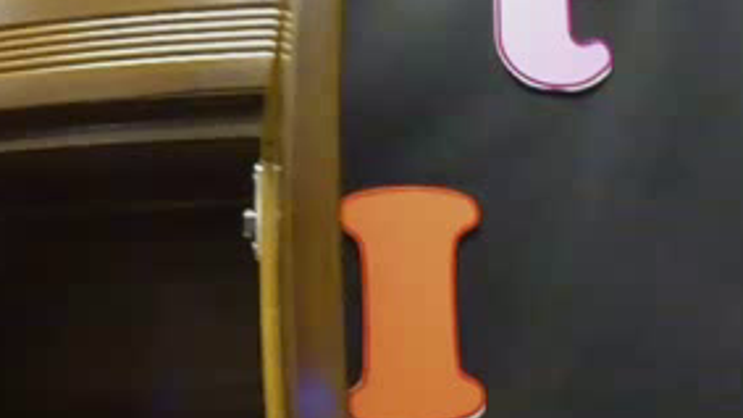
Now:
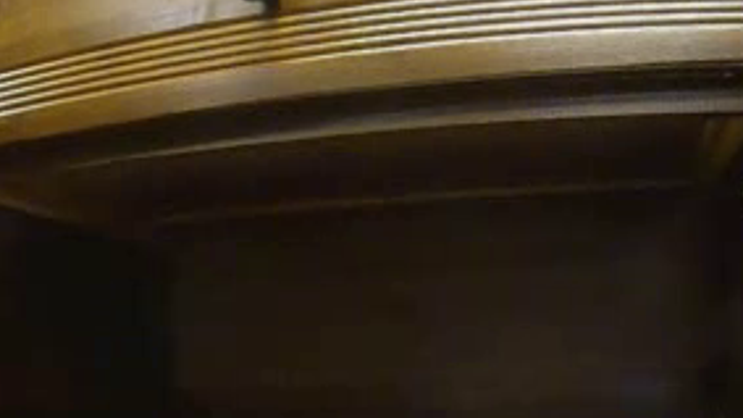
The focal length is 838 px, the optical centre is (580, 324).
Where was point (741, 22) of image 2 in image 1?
[242, 52]
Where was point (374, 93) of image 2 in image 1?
out of view
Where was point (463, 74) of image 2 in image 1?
out of view
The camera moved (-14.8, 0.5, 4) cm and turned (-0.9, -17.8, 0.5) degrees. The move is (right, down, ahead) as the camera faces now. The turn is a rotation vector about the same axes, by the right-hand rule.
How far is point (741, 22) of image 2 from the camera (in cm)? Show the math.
In image 1: (242, 52)
Lens distortion: too large to triangulate
Estimated depth ≈ 44.4 cm
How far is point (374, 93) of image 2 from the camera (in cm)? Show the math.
In image 1: out of view, so can't triangulate
Estimated depth ≈ 44.9 cm
